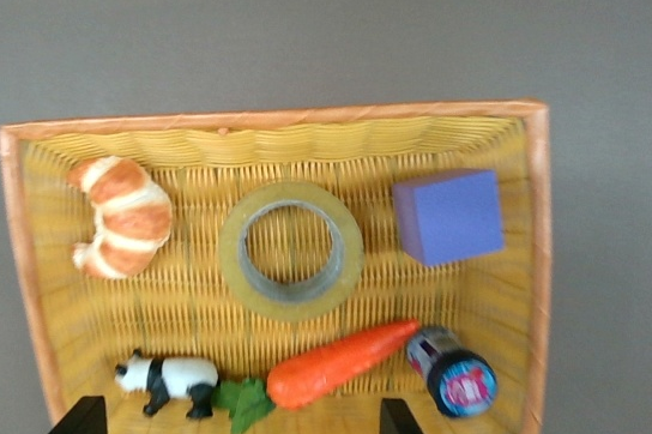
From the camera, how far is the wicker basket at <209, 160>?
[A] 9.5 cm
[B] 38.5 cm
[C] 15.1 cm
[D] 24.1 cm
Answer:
B
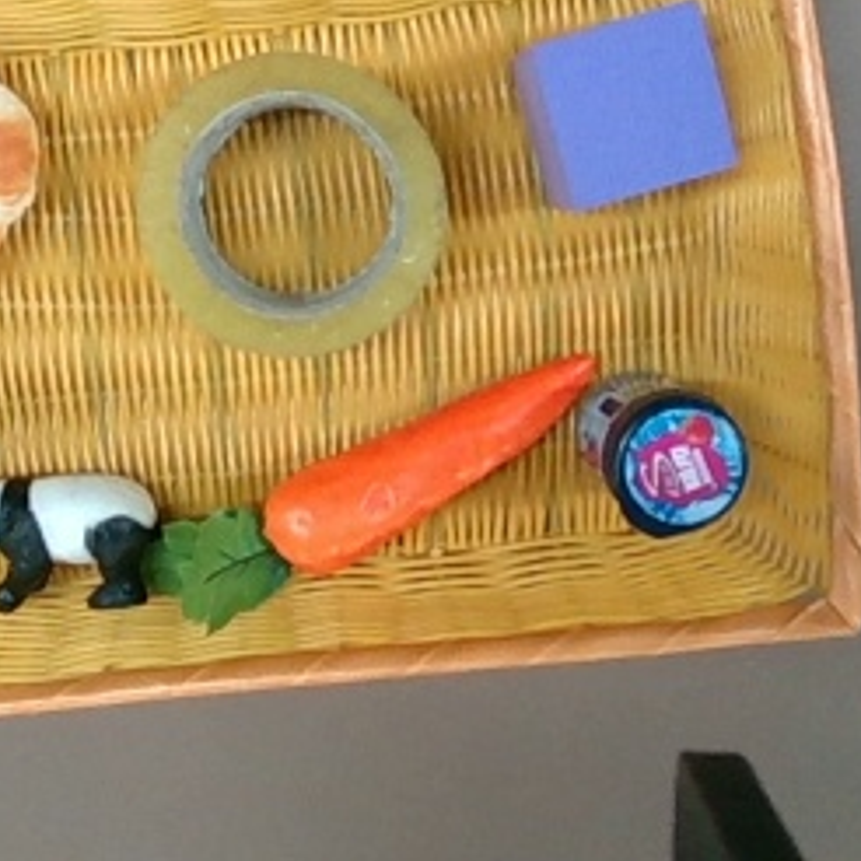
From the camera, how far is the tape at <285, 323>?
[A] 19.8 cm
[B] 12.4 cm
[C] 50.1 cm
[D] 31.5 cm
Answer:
C
